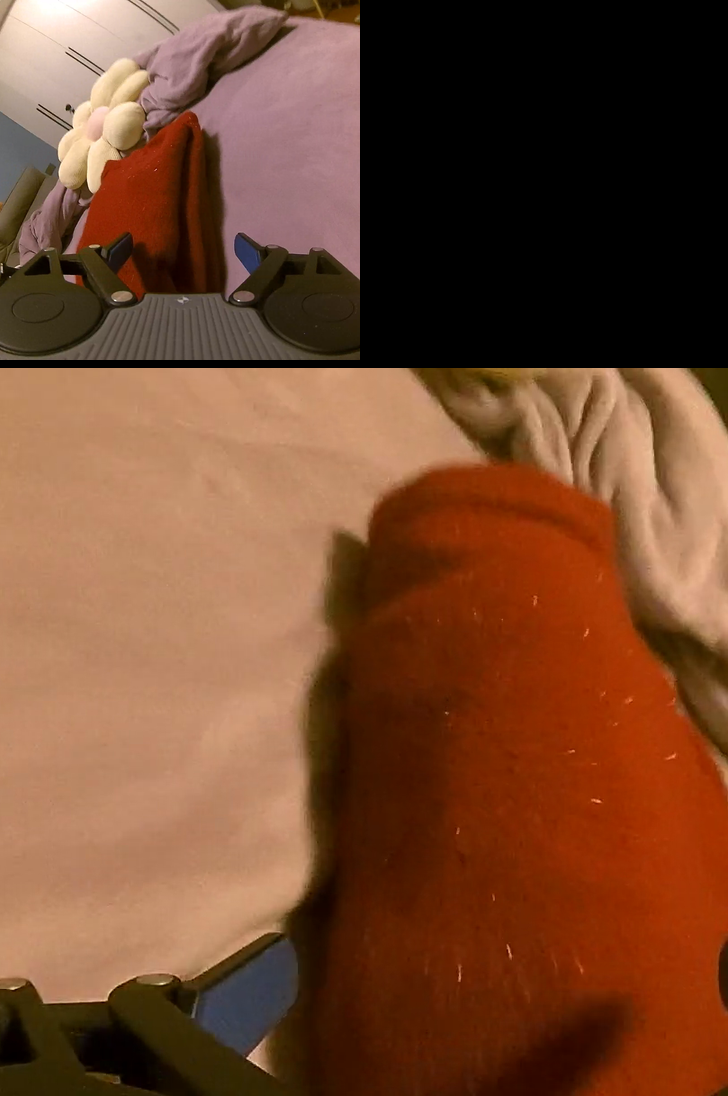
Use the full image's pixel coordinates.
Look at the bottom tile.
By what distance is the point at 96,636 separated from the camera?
0.194m

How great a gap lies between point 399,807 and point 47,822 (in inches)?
4.11

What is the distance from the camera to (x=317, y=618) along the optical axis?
267 mm

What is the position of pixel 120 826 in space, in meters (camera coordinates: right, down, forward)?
(-0.069, 0.025, 0.179)

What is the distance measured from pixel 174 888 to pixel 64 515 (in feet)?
0.404

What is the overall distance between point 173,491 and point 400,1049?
0.203 metres

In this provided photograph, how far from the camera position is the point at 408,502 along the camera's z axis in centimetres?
27.4

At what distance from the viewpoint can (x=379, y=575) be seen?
26.7cm

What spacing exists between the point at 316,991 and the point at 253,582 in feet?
0.481

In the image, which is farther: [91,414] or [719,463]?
[719,463]

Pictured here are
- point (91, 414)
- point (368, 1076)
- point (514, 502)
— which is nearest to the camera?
point (368, 1076)

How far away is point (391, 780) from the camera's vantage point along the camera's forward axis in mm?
213

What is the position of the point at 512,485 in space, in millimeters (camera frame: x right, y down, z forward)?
(59, -105, 266)

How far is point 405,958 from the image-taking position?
6.99 inches

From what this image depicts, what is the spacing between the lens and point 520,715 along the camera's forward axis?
20.6cm

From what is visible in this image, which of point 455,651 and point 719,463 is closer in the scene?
point 455,651

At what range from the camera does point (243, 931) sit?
19.3 cm
